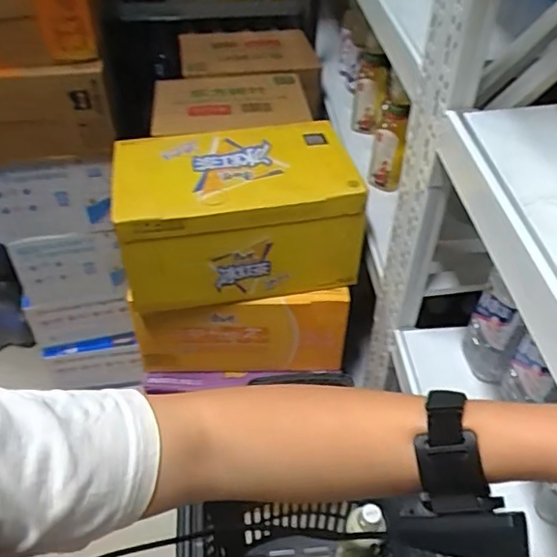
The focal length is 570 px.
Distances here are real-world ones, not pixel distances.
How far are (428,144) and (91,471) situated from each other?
0.538 m

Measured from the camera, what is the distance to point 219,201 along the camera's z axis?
87.6cm

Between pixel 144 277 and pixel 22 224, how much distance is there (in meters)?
0.615

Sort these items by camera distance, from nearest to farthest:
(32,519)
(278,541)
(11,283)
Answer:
(32,519) < (278,541) < (11,283)

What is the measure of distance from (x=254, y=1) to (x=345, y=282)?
31.85 inches

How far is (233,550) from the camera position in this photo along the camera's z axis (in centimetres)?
105.8

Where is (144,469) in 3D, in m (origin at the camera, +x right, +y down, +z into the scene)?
(-0.076, 0.108, 0.320)

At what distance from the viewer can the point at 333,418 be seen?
1.121 feet

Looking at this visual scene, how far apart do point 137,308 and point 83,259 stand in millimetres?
597

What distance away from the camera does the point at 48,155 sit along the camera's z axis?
4.137 feet

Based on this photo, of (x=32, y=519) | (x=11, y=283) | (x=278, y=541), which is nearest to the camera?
(x=32, y=519)

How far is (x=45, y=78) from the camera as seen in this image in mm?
1147

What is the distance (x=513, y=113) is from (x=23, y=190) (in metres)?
1.110

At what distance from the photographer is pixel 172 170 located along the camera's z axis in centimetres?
96.5

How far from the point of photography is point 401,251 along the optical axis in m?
0.798

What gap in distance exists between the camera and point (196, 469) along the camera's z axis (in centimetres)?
35.3

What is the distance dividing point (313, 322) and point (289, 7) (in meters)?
0.876

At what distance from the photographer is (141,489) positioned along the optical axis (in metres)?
0.319

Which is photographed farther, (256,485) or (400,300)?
(400,300)

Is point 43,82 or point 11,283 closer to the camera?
point 43,82

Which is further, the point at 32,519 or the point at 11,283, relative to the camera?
the point at 11,283

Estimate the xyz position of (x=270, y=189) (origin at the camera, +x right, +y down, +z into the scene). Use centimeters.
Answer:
(-1.3, -14.3, 90.4)

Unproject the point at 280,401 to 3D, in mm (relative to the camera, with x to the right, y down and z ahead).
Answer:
(2, 77, 354)
